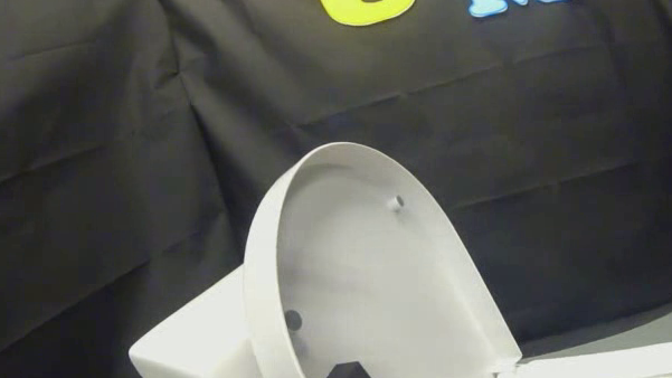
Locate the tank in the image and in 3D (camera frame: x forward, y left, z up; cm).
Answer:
(200,357), at (17.8, 7.9, -10.6)

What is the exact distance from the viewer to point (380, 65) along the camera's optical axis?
1010 millimetres

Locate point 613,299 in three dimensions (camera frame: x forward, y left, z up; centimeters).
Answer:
(90.7, -92.3, -36.3)

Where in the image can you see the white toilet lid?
(374, 284)

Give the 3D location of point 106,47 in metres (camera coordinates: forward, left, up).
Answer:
(0.828, 0.639, 0.502)

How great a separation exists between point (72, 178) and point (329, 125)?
0.698 metres

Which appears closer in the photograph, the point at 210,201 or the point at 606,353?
the point at 606,353

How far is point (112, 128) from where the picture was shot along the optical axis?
80.7 centimetres

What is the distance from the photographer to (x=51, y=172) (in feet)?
2.145

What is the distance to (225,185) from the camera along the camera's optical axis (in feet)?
3.378

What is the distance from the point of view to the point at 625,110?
835 mm

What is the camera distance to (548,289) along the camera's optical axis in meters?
0.968

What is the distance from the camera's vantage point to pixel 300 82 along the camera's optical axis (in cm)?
104.6

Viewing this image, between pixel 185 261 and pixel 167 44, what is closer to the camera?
pixel 185 261

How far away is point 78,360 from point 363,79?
3.573 ft

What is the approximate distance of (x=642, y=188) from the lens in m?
0.845

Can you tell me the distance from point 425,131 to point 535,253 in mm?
522

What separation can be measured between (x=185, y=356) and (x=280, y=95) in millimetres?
954

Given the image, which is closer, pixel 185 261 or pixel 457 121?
pixel 185 261
